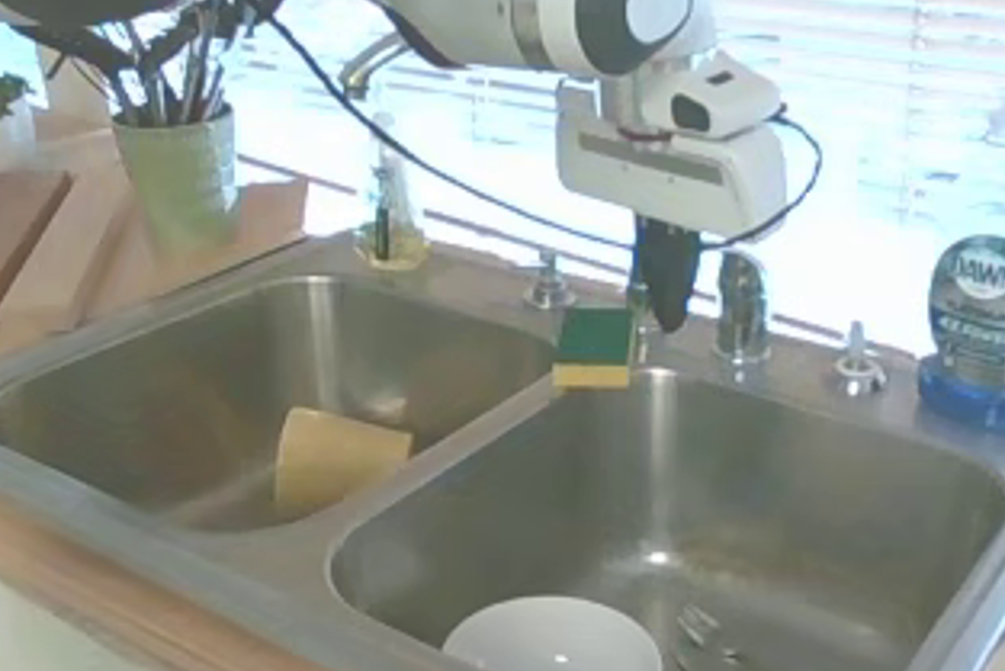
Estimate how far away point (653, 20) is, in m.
0.752
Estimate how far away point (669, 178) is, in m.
0.878
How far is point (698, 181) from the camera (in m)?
0.859
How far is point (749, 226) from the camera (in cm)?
83.7
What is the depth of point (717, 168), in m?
0.844
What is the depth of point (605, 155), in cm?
91.9
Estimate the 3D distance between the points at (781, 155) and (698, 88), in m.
0.072
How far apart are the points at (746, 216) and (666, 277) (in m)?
0.116
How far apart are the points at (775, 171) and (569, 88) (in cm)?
18.9
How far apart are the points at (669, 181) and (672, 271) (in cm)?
7.6
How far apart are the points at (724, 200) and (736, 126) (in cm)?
5.7
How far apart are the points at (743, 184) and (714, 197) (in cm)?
3.5
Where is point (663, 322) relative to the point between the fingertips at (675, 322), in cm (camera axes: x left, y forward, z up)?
1.0, -0.7, 0.0
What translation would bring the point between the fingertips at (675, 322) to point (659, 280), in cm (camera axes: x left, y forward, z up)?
1.3, -2.3, 3.1
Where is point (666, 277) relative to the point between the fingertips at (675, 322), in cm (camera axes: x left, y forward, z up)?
0.9, -3.0, 3.3
